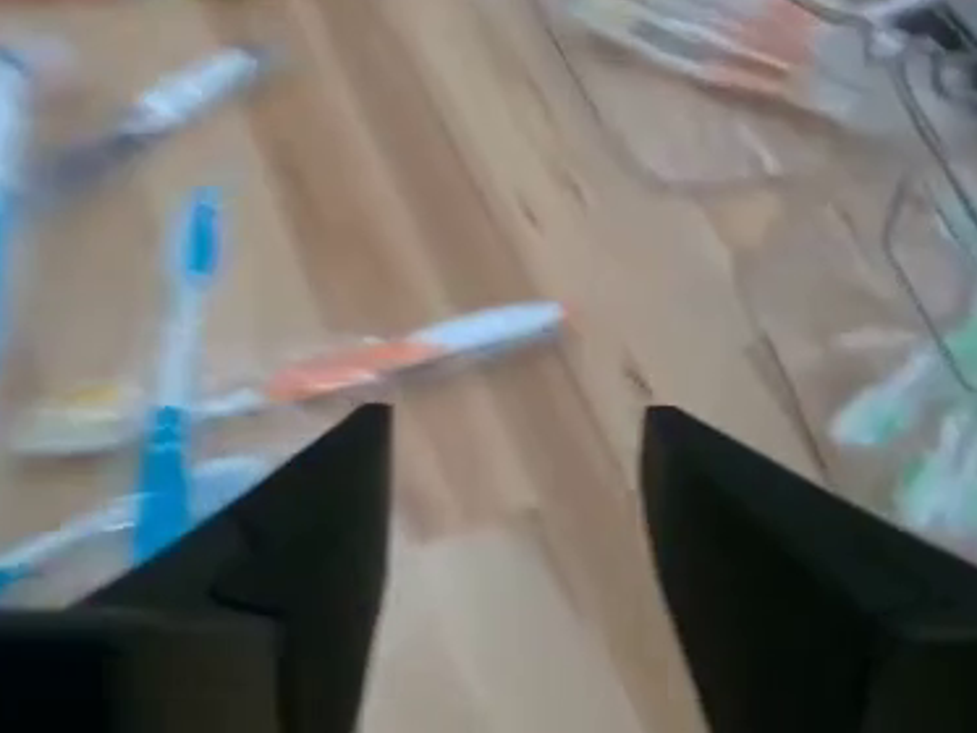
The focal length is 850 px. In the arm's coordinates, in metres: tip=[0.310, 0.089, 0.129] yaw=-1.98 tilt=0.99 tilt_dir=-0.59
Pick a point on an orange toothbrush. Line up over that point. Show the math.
Orange toothbrush: at (383, 365)
Where the gripper would land: (331, 660)
Error right in the image: about 0.010 m
Error up in the image: about 0.090 m
Image right, in the arm's axes = (cos(yaw), sin(yaw)) = (cos(-1.98), sin(-1.98)) = (-0.398, -0.917)
Image up, in the arm's axes = (-sin(yaw), cos(yaw)) = (0.917, -0.398)
Move = error right * image right + error up * image up = 0.010 * (-0.398, -0.917) + 0.090 * (0.917, -0.398) = (0.079, -0.045) m
New position = tip + move = (0.310, 0.089) + (0.079, -0.045) = (0.389, 0.044) m
Distance to move = sqrt(0.079^2 + (-0.045)^2) = 0.091 m
Lined up already (within 0.02 m)? 0.091 >= 0.02, so no
